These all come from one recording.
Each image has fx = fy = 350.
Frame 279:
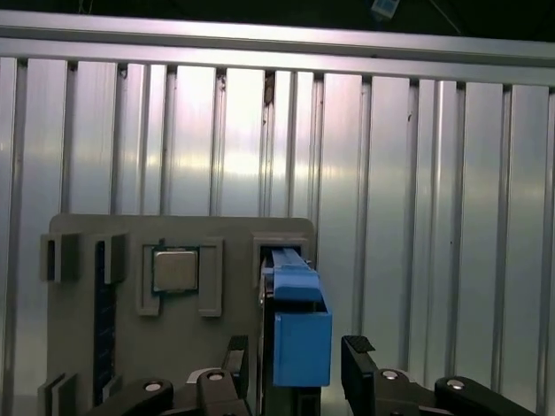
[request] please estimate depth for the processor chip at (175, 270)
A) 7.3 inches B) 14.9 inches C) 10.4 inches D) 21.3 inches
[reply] C
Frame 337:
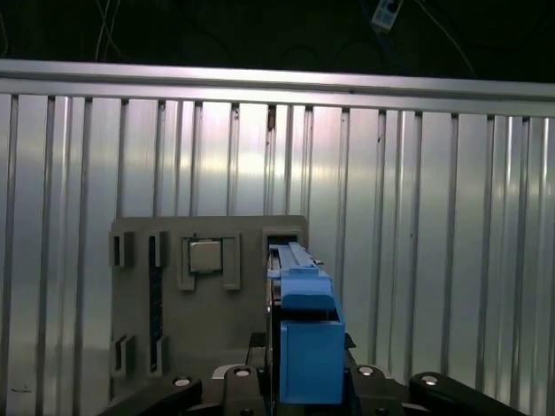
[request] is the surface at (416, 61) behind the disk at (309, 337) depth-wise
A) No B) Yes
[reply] B
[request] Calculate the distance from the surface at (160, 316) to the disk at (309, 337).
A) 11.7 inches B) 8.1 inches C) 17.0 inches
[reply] A
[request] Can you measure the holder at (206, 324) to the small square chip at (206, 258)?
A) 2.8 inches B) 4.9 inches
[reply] A
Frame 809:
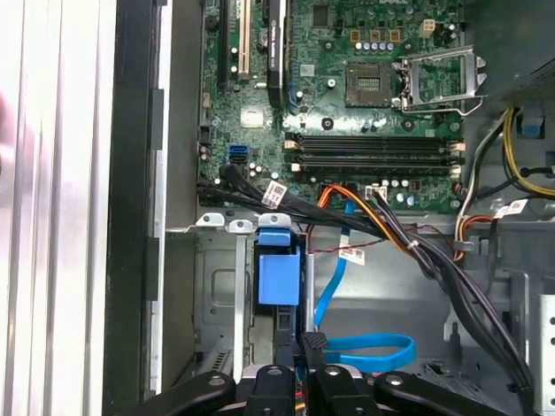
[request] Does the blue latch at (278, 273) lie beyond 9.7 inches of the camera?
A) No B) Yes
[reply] A
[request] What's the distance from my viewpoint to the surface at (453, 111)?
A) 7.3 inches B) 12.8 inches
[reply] B
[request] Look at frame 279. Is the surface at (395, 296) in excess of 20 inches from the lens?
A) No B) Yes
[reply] A
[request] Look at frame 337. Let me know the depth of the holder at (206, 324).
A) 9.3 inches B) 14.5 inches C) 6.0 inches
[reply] B
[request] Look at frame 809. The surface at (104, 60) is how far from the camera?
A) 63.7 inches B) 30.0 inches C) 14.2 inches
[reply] C
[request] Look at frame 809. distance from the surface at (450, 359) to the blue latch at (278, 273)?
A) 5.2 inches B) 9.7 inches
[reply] B
